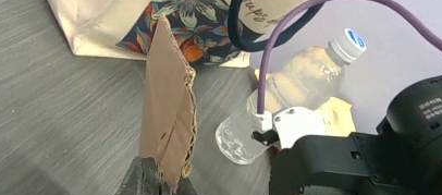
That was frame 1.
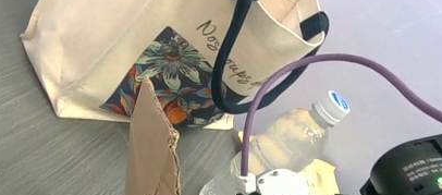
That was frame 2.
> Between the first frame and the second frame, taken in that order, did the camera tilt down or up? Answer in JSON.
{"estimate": "up"}
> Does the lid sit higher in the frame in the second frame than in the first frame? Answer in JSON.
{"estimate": "no"}
